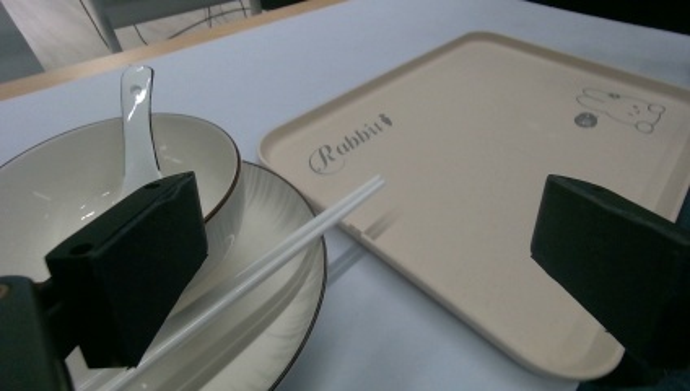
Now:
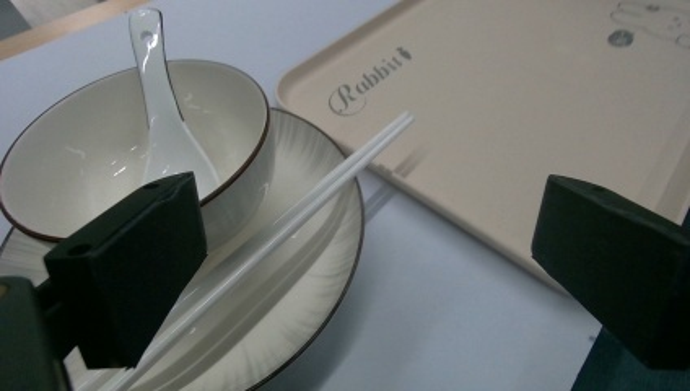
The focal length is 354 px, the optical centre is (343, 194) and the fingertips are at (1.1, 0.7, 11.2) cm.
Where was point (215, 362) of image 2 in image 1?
out of view
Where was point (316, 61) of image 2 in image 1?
[301, 121]
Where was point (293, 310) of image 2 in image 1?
[245, 371]
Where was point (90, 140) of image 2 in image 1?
[61, 184]
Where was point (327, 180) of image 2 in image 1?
[299, 233]
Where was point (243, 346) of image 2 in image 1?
out of view
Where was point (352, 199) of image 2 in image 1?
[317, 258]
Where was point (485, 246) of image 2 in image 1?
[451, 315]
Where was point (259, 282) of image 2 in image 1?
[214, 338]
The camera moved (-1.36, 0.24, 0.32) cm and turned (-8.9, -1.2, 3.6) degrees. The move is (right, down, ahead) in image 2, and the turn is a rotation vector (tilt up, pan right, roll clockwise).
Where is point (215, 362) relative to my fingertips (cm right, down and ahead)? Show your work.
Match in image 1: out of view, so can't triangulate
Depth: about 15.8 cm
Right of the camera = (x - centre x) * depth / focal length = (215 - 343) * 15.8 / 354 = -5.7 cm
Down from the camera = (y - centre y) * depth / focal length = (362 - 194) * 15.8 / 354 = 7.5 cm
Offset = (right, down, depth) - fingertips = (-5.7, 7.5, 15.8) - (1.1, 0.7, 11.2) = (-6.8, 6.8, 4.6) cm
Is that point where the fingertips would close? no
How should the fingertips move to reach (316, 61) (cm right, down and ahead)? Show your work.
Match in image 1: (301, 121)
Lens distortion: small
Corrected for the turn = (301, 121) rotated by (8.9, 1.2, -3.6) degrees = (300, 64)
Shift in x = 300 - 316 = -16 px
Pixels from centre = 300 - 343 = -43 px
Depth = (focal length * move right - pixels from centre * move ahead) / shift = (354 * (-1.36) - (-43) * 0.32) / (-16) = (-481.44 - (-13.76)) / (-16) = -467.68 / (-16) = 29.2 cm
Right of the camera = (x - centre x) * depth / focal length = (316 - 343) * 29.2 / 354 = -2.2 cm
Down from the camera = (y - centre y) * depth / focal length = (61 - 194) * 29.2 / 354 = -11.0 cm
Offset = (right, down, depth) - fingertips = (-2.2, -11.0, 29.2) - (1.1, 0.7, 11.2) = (-3.3, -11.7, 18.0) cm
Is that point where the fingertips would close? no
